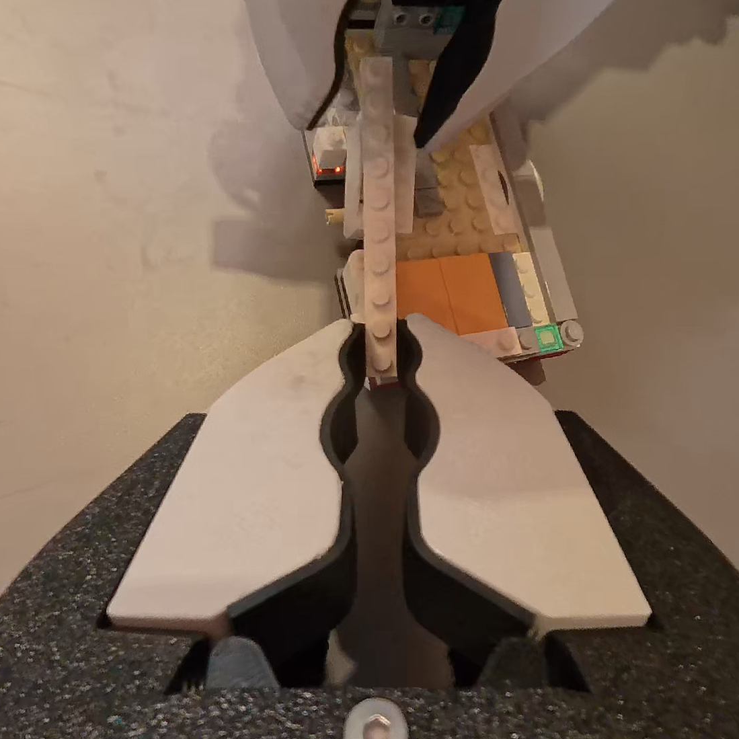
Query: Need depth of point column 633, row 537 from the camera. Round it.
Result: Approximately 3 in.
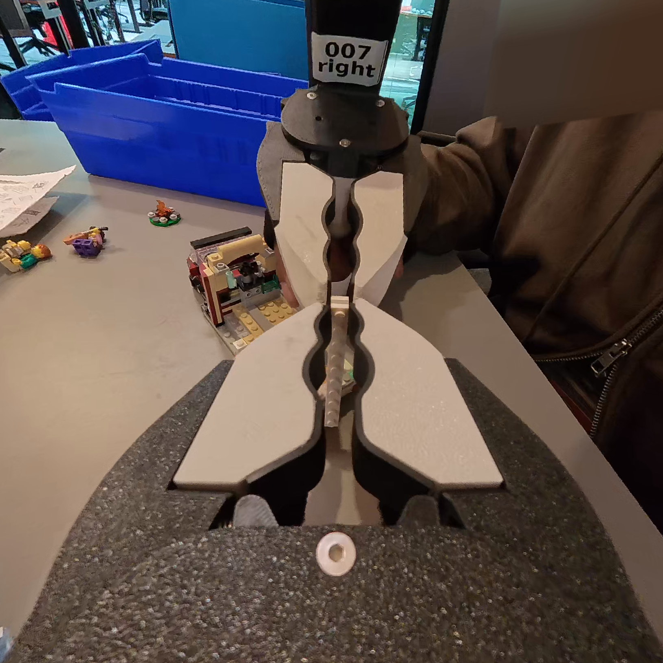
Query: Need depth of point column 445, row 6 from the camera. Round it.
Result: Approximately 25 in.
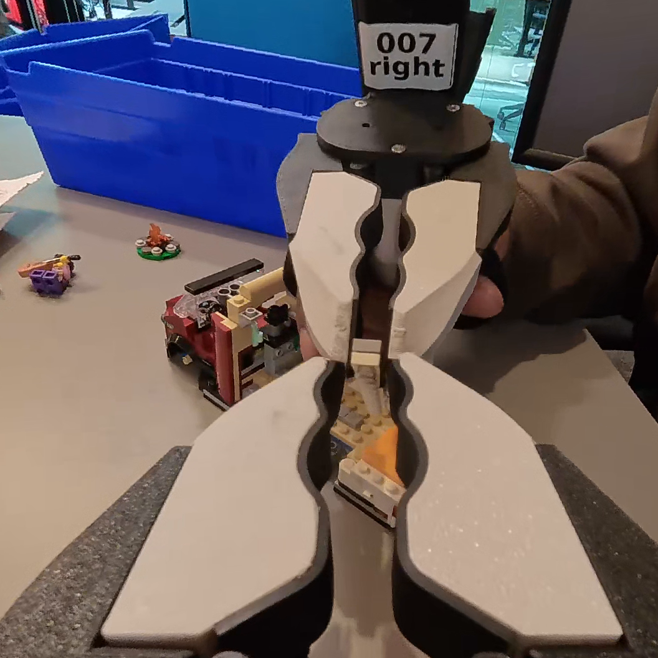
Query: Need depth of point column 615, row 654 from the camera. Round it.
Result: Approximately 2 in.
